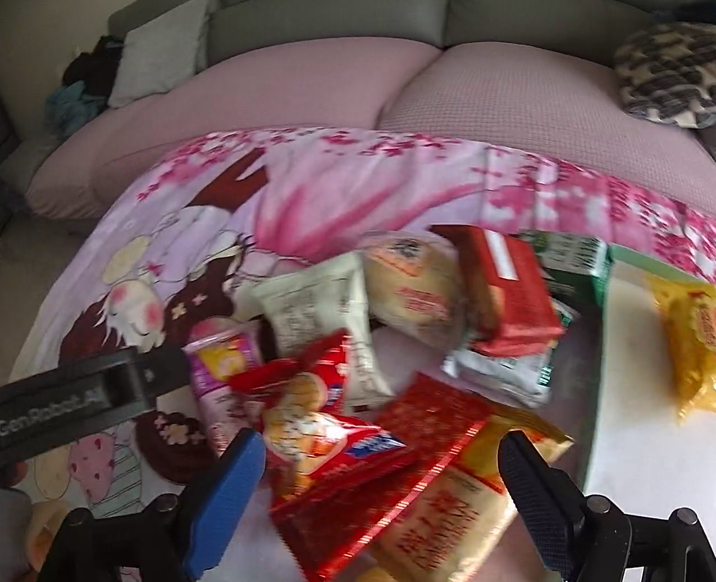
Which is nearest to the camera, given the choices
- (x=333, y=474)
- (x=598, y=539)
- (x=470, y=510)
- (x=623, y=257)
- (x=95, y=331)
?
(x=598, y=539)

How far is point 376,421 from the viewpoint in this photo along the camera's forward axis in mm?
177

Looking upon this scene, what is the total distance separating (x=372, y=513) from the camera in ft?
0.419

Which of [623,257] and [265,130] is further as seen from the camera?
[265,130]

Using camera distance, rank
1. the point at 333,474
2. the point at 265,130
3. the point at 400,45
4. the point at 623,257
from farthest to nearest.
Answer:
the point at 400,45 > the point at 265,130 > the point at 623,257 > the point at 333,474

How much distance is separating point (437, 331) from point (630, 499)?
0.155 m

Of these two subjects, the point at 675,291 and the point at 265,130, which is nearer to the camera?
the point at 675,291

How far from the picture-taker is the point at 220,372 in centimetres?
18.0

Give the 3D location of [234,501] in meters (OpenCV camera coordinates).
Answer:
(-0.036, 0.057, 0.079)

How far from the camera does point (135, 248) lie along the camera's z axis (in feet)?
1.003

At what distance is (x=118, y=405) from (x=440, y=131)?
0.416 metres

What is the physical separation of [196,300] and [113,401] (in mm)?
186

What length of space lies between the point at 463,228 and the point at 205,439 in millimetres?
200

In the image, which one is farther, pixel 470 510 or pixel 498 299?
pixel 498 299

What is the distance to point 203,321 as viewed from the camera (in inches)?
9.72

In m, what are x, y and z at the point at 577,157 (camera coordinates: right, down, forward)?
(0.244, -0.163, 0.317)

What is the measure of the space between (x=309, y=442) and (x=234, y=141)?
0.413 meters

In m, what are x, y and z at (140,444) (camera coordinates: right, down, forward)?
(-0.159, 0.103, 0.194)

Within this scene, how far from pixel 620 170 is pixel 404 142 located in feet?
0.830

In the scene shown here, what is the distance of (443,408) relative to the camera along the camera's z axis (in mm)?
161

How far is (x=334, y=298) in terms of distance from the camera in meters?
0.185

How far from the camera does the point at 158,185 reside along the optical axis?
38.1 centimetres

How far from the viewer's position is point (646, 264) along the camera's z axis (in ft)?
0.618
